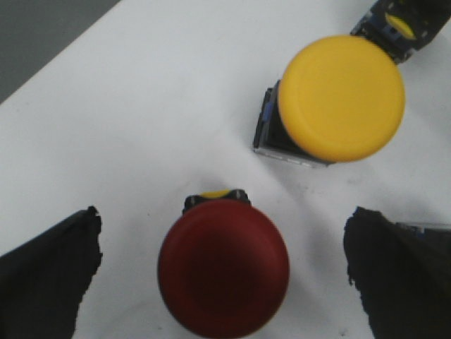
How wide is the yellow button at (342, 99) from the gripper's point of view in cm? 3.8 cm.
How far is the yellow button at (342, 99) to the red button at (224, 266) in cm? 6.0 cm.
